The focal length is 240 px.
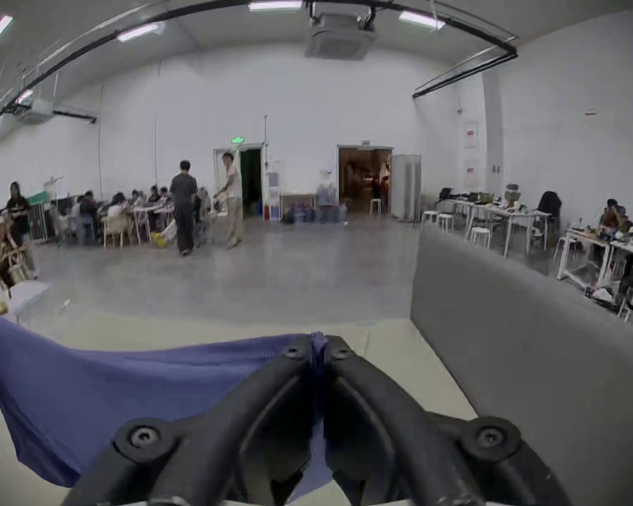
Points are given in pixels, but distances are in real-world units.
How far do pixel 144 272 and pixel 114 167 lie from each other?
5666 millimetres

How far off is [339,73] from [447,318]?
23.586 feet

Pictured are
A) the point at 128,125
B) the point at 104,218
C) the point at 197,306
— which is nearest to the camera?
the point at 197,306

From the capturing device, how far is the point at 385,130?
6281mm

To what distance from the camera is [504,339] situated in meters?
0.537

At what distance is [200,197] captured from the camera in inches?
162.69

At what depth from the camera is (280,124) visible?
6031 millimetres

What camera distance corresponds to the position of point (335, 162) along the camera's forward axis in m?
6.475

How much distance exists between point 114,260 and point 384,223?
20.721 ft

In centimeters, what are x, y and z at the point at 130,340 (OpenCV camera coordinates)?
(-96.2, 47.7, 97.9)

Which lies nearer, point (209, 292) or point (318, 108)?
point (209, 292)

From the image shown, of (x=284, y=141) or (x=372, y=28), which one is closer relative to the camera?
(x=372, y=28)

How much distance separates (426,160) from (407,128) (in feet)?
3.761

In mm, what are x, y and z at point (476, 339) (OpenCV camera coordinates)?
(528, 300, 670)

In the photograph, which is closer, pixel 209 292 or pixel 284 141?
pixel 209 292

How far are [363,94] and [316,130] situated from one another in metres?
1.768

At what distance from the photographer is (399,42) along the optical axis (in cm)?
495.1

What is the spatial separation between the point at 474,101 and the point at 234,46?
7340mm

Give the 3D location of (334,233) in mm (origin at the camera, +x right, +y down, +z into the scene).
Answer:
(396, -416, 5260)

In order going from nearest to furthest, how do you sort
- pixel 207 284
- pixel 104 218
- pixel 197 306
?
pixel 197 306 < pixel 207 284 < pixel 104 218

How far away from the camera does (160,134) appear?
570.1 cm

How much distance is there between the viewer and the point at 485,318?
630 millimetres

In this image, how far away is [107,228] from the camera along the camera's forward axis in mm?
3897
